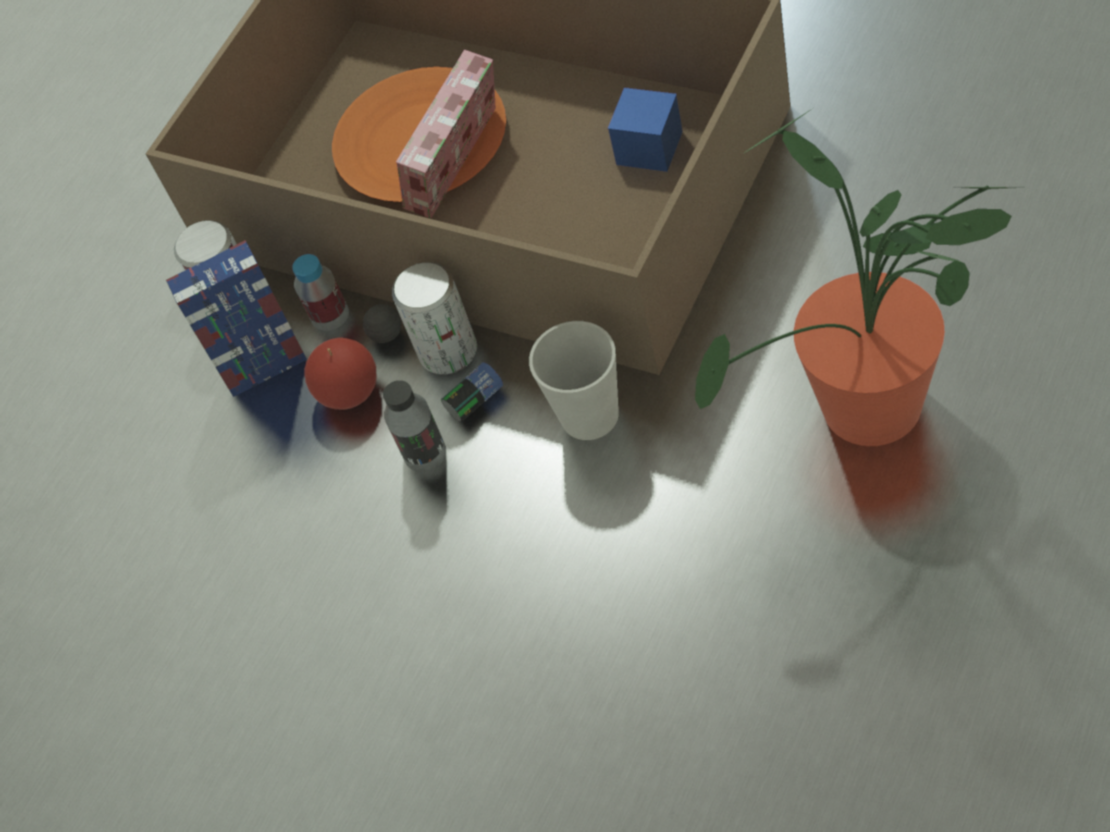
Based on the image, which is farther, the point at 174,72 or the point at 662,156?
the point at 174,72

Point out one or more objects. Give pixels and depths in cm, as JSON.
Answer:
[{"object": "cube", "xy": [646, 129], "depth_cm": 191.4}, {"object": "cup", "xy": [577, 367], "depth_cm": 177.7}]

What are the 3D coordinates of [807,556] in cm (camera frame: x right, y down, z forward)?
(24.7, 13.8, 165.7)

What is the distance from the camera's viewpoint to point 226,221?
6.360 feet

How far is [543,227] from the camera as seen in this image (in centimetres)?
194.5

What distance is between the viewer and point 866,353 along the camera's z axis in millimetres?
1620

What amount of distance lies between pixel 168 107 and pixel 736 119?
77.8 centimetres

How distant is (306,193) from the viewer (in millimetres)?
1810

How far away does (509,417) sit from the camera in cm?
181.2

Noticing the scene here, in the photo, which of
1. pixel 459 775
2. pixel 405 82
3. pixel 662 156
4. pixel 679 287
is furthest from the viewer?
pixel 405 82

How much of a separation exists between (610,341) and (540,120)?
1.444 feet

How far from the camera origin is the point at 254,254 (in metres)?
1.976

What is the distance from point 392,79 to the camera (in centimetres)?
209.7

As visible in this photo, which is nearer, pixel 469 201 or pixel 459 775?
pixel 459 775

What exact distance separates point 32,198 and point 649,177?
2.563 feet

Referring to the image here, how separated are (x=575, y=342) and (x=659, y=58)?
44.0 cm

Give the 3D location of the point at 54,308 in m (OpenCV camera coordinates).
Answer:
(-0.595, -0.128, 2.017)

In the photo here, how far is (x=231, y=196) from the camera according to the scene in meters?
1.884
